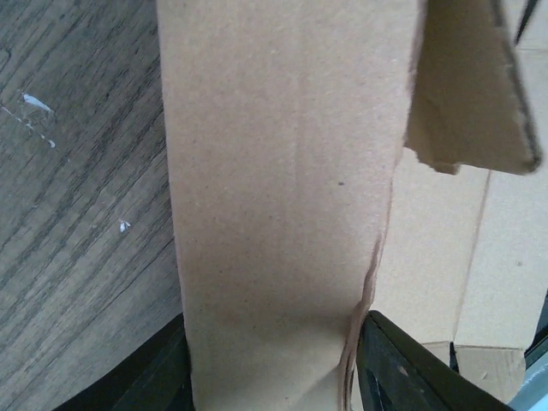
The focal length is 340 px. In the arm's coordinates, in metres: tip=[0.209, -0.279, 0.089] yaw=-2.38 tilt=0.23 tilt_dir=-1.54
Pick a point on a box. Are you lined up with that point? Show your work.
Box: pixel (289, 94)
Going straight down, the gripper lands at: (279, 330)
Error right in the image ≈ 0.001 m
Error up in the image ≈ 0.063 m
Image right, in the arm's axes = (cos(yaw), sin(yaw)) = (cos(-2.38), sin(-2.38)) = (-0.724, -0.690)
Image up, in the arm's axes = (-sin(yaw), cos(yaw)) = (0.690, -0.724)
Move = error right * image right + error up * image up = 0.001 * (-0.724, -0.690) + 0.063 * (0.690, -0.724) = (0.043, -0.046) m
New position = tip + move = (0.209, -0.279) + (0.043, -0.046) = (0.252, -0.325) m
Length of the move = sqrt(0.043^2 + (-0.046)^2) = 0.063 m
Lined up (within 0.02 m)? 0.063 >= 0.02, so no
